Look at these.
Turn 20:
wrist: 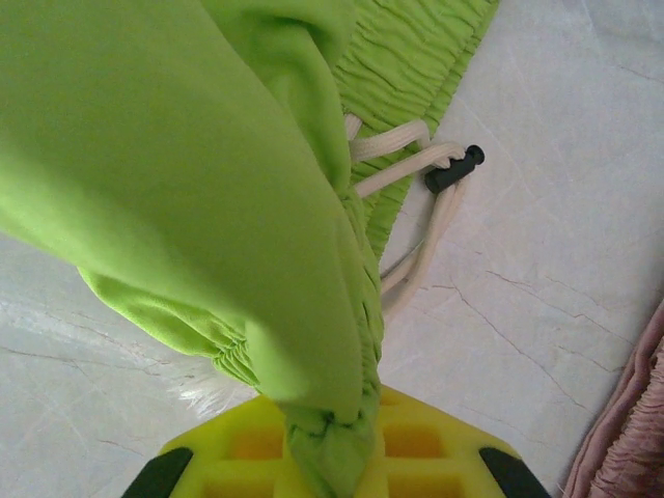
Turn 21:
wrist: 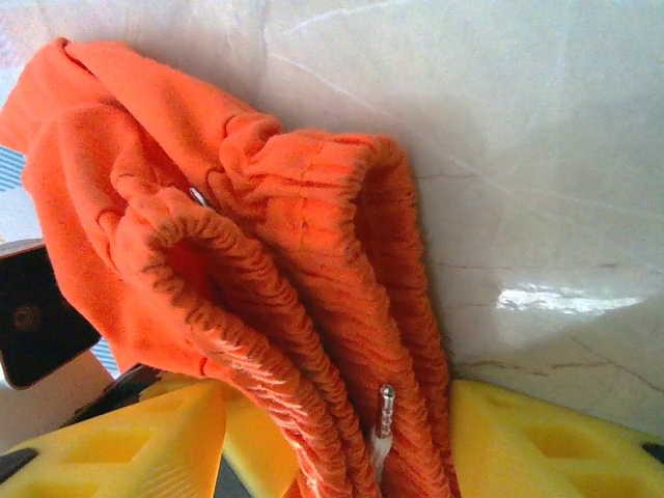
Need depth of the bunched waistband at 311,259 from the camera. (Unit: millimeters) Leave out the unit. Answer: 74
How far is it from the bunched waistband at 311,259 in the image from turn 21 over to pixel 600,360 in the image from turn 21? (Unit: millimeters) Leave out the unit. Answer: 50
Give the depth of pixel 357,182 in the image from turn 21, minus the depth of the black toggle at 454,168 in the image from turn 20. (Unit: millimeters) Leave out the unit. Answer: -87
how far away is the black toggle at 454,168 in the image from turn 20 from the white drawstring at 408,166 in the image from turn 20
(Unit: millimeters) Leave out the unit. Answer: 21
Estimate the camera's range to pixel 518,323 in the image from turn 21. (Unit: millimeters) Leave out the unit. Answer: 73
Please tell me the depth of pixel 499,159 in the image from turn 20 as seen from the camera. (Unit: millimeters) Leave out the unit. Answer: 163
